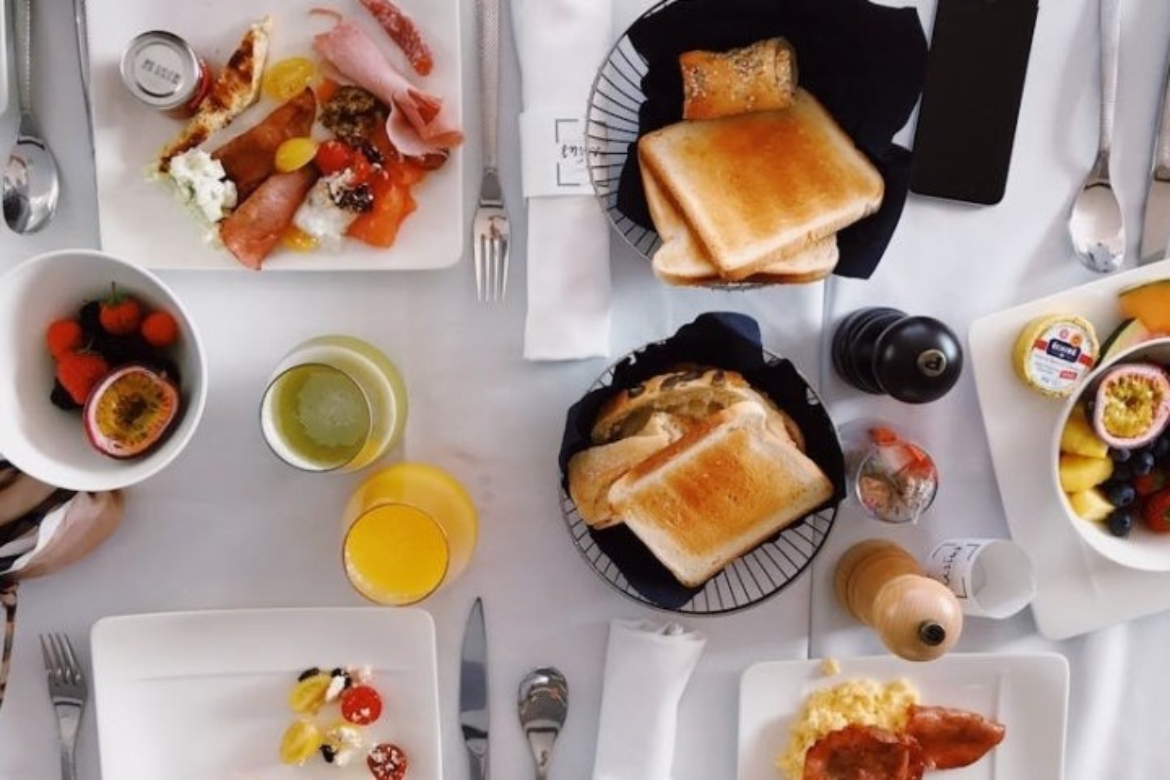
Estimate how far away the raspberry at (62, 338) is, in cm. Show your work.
Edge pixels: (46, 344), (82, 327)
Actual span ≈ 3.5 cm
Span in the image = √((82 − 46)² + (344 − 327)²) = 40 px
Focal length ≈ 1080 px
Depth = focal length × actual span / span in the image = 1080 × 3.5 / 40 = 94.5 cm
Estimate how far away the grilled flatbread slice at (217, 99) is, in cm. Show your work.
Edge pixels: (271, 21), (160, 173)
Actual span ≈ 17.6 cm
Span in the image = √((271 − 160)² + (173 − 21)²) = 188 px
Depth = focal length × actual span / span in the image = 1080 × 17.6 / 188 = 101.1 cm
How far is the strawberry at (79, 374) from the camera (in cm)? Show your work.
Edge pixels: (101, 356), (70, 398)
Actual span ≈ 4.6 cm
Span in the image = √((101 − 70)² + (398 − 356)²) = 52 px
Depth = focal length × actual span / span in the image = 1080 × 4.6 / 52 = 95.5 cm
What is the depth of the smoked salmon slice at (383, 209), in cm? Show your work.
Edge pixels: (405, 182), (365, 245)
Actual span ≈ 7.1 cm
Span in the image = √((405 − 365)² + (245 − 182)²) = 75 px
Depth = focal length × actual span / span in the image = 1080 × 7.1 / 75 = 102.2 cm
